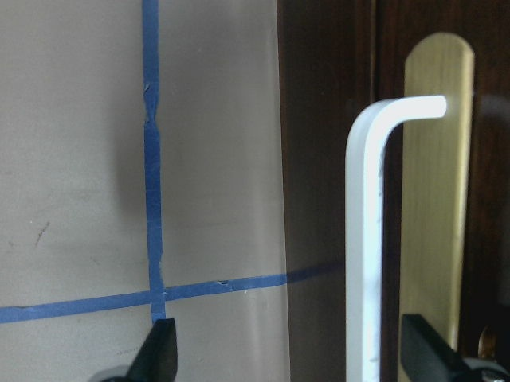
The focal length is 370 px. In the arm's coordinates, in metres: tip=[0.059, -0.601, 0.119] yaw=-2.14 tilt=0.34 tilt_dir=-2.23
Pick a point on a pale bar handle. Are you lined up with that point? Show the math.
Pale bar handle: at (362, 238)
Spot straight below the gripper: (219, 247)
Error right in the image ≈ 0.014 m
Error up in the image ≈ 0.046 m
Image right, in the arm's axes = (cos(yaw), sin(yaw)) = (cos(-2.14), sin(-2.14)) = (-0.539, -0.842)
Image up, in the arm's axes = (-sin(yaw), cos(yaw)) = (0.842, -0.539)
Move = error right * image right + error up * image up = 0.014 * (-0.539, -0.842) + 0.046 * (0.842, -0.539) = (0.031, -0.037) m
Goal = tip + move = (0.059, -0.601) + (0.031, -0.037) = (0.090, -0.638) m
Length of the move = sqrt(0.031^2 + (-0.037)^2) = 0.048 m
Lined up (within 0.02 m)? 0.048 >= 0.02, so no
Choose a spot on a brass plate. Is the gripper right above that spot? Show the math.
Brass plate: at (435, 199)
Spot straight below the gripper: (219, 247)
Error right in the image ≈ 0.043 m
Error up in the image ≈ 0.057 m
Image right, in the arm's axes = (cos(yaw), sin(yaw)) = (cos(-2.14), sin(-2.14)) = (-0.539, -0.842)
Image up, in the arm's axes = (-sin(yaw), cos(yaw)) = (0.842, -0.539)
Move = error right * image right + error up * image up = 0.043 * (-0.539, -0.842) + 0.057 * (0.842, -0.539) = (0.025, -0.067) m
Goal = tip + move = (0.059, -0.601) + (0.025, -0.067) = (0.084, -0.668) m
Length of the move = sqrt(0.025^2 + (-0.067)^2) = 0.072 m
Lined up (within 0.02 m)? 0.072 >= 0.02, so no
